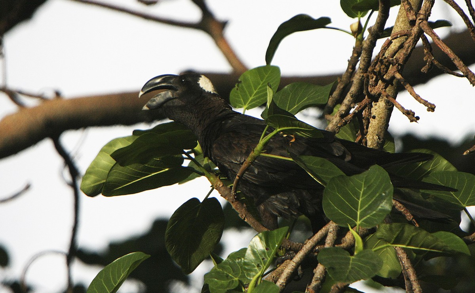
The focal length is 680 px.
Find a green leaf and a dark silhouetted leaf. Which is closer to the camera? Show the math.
Green leaf: at (418, 238), depth ≈ 101.2 cm
Dark silhouetted leaf: at (194, 231), depth ≈ 126.3 cm
Depths: 101.2 < 126.3
Closer to the camera: green leaf
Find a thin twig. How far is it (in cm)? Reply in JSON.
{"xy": [414, 93], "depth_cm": 109.3}
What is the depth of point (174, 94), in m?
1.698
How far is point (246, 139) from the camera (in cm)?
147.7
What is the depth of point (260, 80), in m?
1.266
